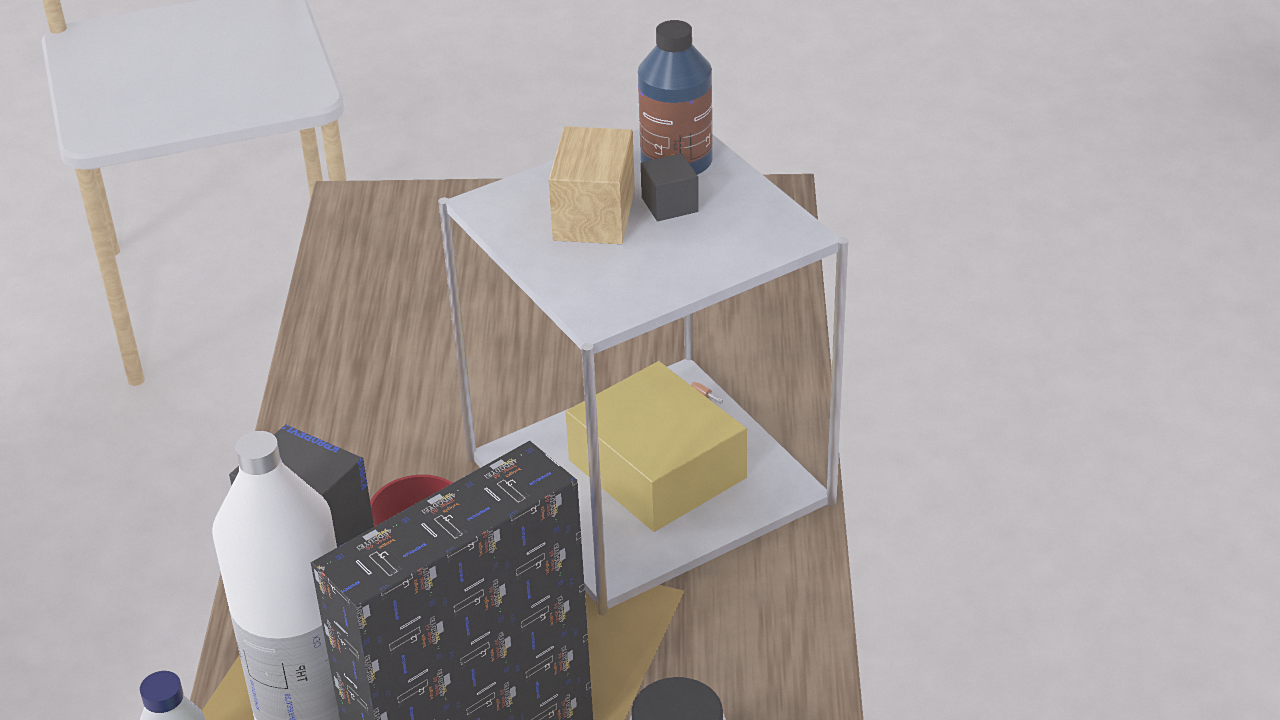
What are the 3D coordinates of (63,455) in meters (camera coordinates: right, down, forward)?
(-0.920, 0.152, 3.239)

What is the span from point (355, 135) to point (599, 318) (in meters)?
2.44

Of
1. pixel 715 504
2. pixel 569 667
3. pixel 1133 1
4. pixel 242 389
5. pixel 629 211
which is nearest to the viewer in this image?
pixel 569 667

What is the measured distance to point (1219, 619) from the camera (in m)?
2.90

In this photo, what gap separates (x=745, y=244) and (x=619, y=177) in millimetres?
119

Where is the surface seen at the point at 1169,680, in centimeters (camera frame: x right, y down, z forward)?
(73.4, 44.4, 281.3)

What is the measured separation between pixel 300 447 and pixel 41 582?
1565mm

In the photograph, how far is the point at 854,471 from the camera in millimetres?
3158

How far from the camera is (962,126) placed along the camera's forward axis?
153.40 inches

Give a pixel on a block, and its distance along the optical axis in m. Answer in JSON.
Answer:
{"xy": [592, 185], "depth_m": 1.624}

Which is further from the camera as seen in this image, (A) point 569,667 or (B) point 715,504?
(B) point 715,504

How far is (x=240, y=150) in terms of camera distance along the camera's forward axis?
153.68 inches

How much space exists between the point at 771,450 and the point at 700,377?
125 mm

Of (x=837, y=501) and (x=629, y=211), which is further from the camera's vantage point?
(x=837, y=501)

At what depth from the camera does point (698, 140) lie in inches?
67.42

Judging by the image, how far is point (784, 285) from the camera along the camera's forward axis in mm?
2094

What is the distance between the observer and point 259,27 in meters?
3.35

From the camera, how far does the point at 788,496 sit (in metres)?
1.84
